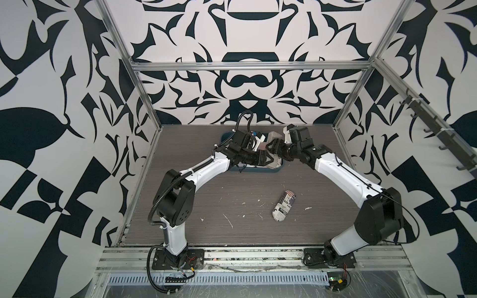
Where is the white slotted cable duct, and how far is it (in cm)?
(238, 278), 71.8 cm
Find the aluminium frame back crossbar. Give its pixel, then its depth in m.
(134, 65), 0.929 m
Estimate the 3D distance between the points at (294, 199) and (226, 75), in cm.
72.5
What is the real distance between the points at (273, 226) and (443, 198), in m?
0.599
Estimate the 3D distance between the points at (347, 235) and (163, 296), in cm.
67.1
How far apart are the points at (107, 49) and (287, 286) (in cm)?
119.4
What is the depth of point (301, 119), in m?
1.251
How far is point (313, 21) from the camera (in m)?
0.810
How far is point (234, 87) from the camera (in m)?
1.066
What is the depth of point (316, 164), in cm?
59.6
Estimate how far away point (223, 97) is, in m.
1.119
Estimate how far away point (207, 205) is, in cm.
90.0
